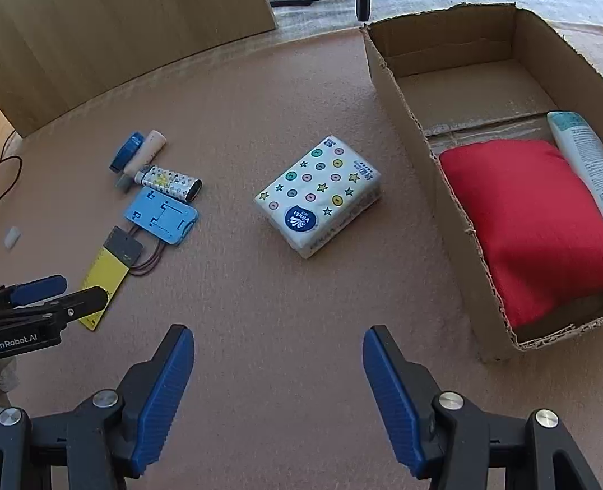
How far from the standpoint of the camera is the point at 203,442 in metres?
0.20

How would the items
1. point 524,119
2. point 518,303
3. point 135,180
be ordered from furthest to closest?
point 135,180, point 524,119, point 518,303

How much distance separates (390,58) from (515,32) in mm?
138

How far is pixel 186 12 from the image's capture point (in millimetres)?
362

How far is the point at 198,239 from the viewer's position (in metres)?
0.27

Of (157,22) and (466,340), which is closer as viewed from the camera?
(466,340)

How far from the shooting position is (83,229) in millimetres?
324

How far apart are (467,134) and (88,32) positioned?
20.03 inches

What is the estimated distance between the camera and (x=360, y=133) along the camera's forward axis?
0.28 metres

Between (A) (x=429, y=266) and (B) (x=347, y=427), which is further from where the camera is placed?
(A) (x=429, y=266)

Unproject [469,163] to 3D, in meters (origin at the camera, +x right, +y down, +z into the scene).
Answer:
(0.101, -0.048, 0.185)

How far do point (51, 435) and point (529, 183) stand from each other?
233 millimetres

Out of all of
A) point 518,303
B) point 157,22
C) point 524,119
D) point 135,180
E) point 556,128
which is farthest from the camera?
point 157,22

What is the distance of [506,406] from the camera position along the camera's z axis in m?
0.16

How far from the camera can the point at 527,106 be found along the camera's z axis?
0.776ft

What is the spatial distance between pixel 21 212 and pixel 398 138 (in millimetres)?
511

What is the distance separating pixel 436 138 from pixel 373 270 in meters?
0.12

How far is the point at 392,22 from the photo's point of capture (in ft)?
0.78

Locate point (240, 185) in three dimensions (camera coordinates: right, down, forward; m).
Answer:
(-0.051, -0.050, 0.285)

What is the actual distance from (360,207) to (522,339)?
0.459 ft

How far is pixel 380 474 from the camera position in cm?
16.8

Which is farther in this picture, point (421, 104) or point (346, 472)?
point (421, 104)

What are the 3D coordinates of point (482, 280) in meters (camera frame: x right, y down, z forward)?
(0.085, 0.016, 0.147)
